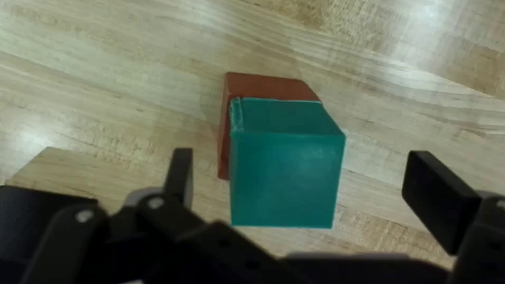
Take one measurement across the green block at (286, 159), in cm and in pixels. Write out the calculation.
Physical size ≈ 5.9 cm
Opposite edges: (284, 227), (288, 100)
Size in pixels = sqrt((288 - 284)^2 + (227 - 100)^2) = 127 px
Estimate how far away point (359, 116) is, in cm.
25.2
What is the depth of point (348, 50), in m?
0.238
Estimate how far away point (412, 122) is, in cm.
25.4
